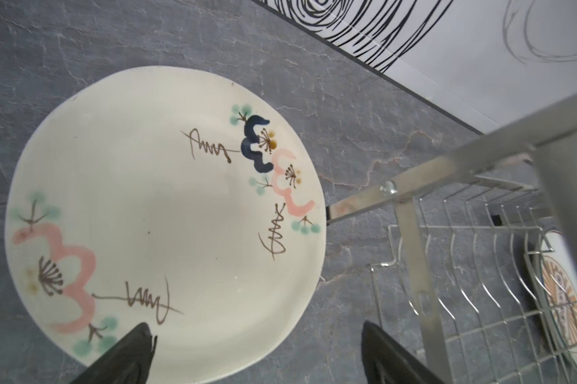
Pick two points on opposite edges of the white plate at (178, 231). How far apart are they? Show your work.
Physical span ≈ 19.3 cm
Edge pixels: (15, 171), (317, 279)
Span in the image = √((317 − 15)² + (279 − 171)²) = 321 px
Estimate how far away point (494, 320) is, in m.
0.272
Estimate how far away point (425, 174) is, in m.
0.119
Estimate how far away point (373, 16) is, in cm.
29.4
